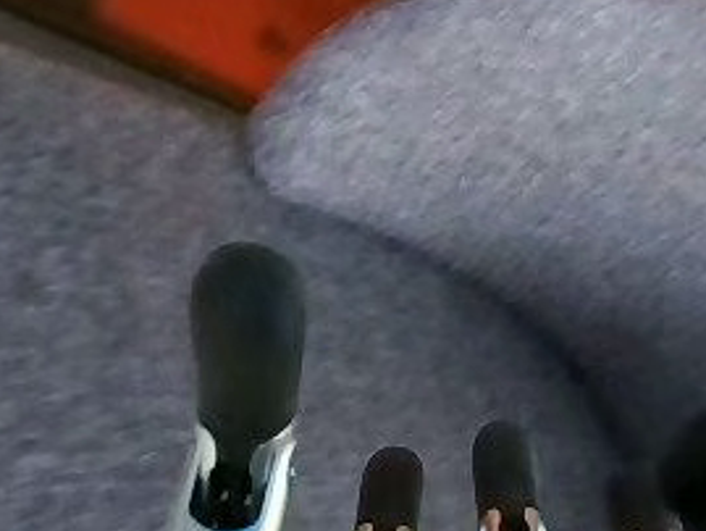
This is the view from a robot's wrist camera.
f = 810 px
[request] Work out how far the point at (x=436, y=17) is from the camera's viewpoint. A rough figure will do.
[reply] Around 50 cm.
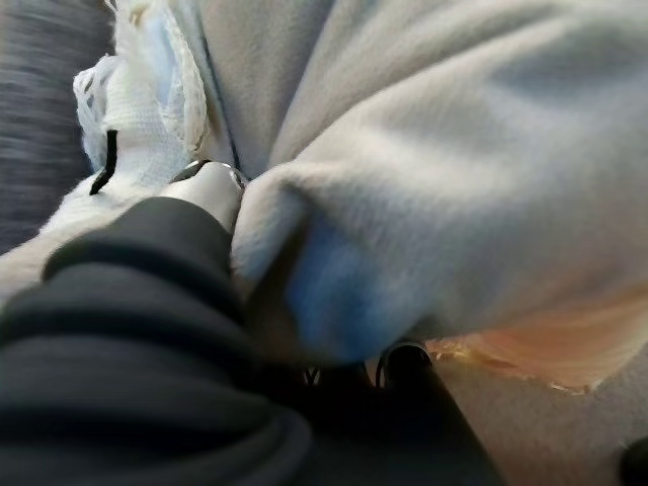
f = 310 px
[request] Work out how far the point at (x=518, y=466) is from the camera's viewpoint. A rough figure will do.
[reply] Around 29 cm.
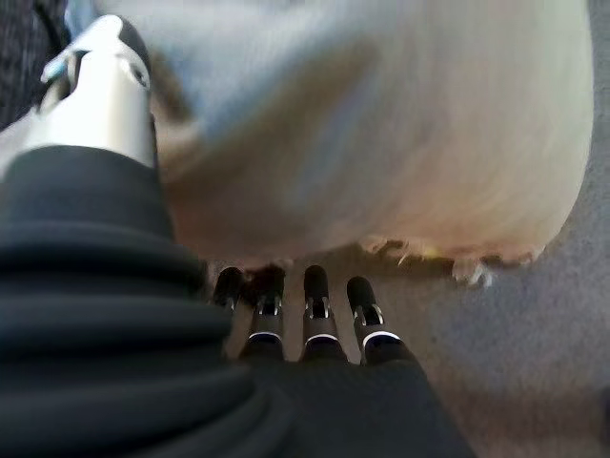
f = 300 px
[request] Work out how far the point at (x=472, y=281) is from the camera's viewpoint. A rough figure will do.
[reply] Around 34 cm.
